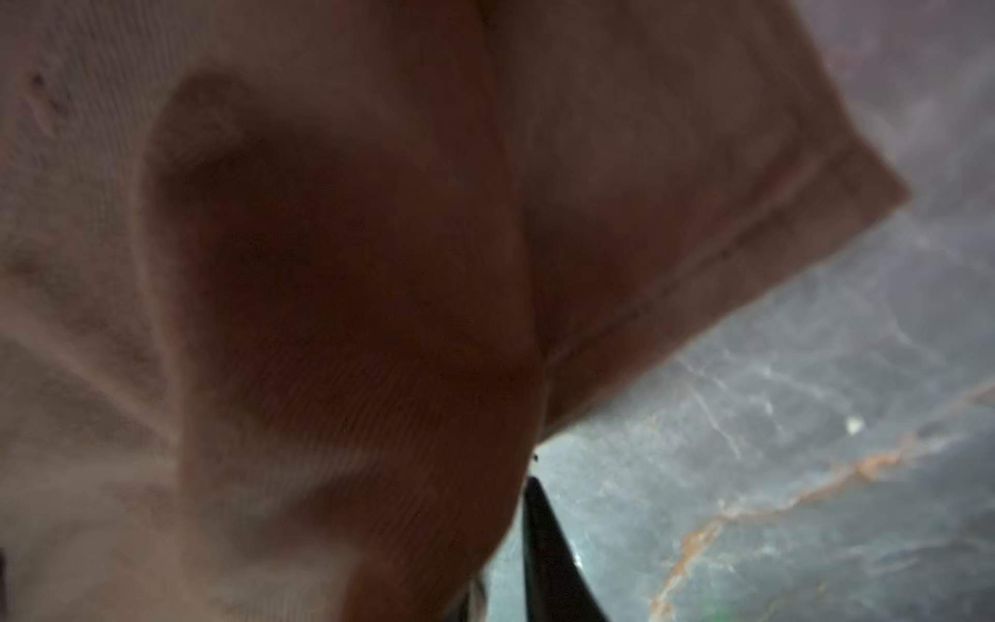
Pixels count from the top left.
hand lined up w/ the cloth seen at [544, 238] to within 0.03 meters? no
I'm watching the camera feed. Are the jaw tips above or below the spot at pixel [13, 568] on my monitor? above
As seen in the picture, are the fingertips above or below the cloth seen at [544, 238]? below
